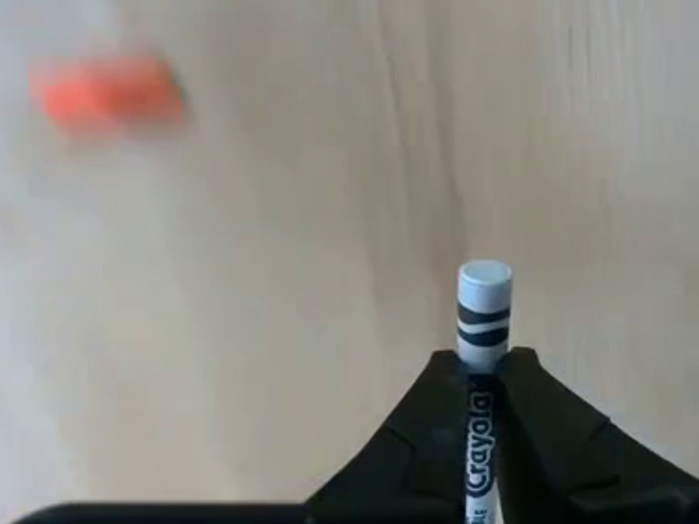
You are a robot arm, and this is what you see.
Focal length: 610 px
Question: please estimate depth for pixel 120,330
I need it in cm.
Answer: 15.6 centimeters.

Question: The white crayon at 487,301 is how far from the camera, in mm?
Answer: 94 millimeters.

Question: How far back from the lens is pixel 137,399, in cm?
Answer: 16.2 centimeters.

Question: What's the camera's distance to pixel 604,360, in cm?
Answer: 13.2 centimeters.

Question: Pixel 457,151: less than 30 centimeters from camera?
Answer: Yep.

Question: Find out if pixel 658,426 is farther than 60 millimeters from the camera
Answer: Yep.

